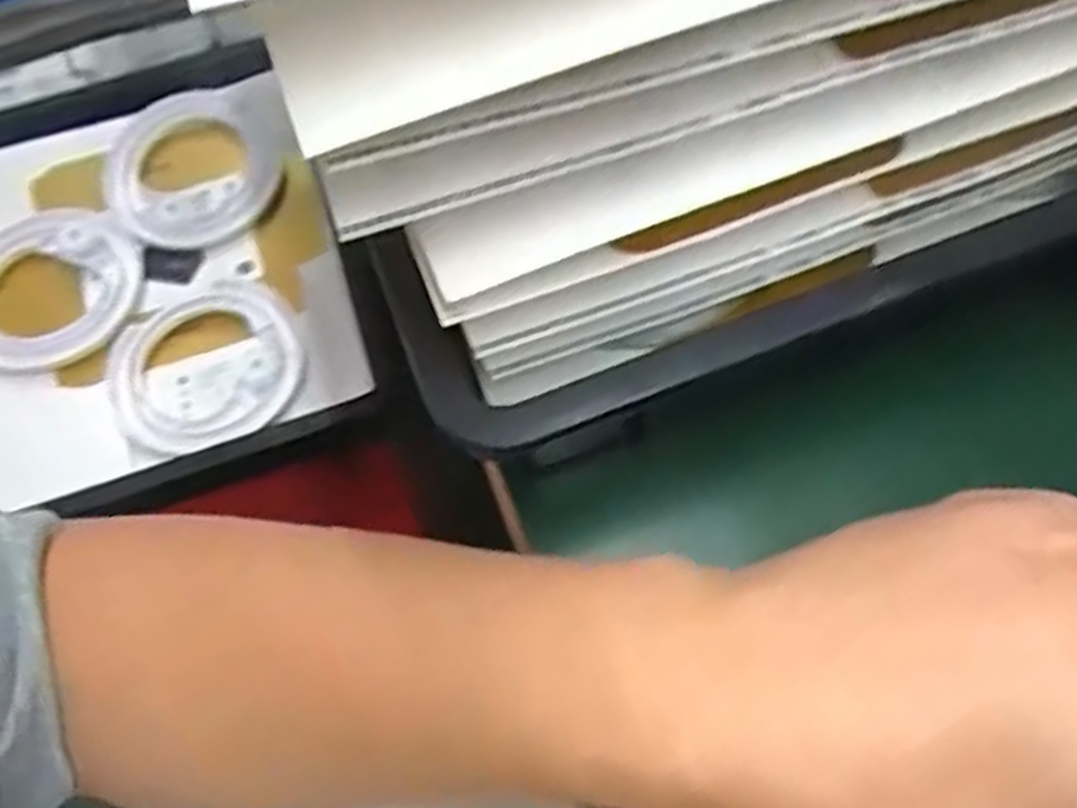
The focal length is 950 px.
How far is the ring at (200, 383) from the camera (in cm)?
66.3
